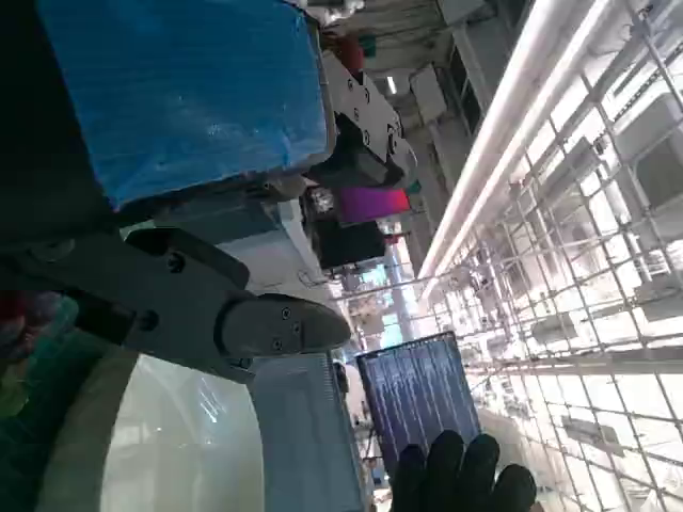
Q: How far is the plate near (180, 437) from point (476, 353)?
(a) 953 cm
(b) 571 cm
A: (b)
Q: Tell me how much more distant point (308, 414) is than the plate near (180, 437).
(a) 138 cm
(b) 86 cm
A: (b)
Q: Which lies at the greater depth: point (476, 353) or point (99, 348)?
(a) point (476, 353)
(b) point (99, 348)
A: (a)
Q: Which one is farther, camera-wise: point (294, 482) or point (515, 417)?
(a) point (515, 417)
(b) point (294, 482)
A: (a)
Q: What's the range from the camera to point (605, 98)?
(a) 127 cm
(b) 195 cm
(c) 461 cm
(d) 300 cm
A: (d)
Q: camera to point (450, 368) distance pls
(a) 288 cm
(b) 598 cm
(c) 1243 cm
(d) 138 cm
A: (d)
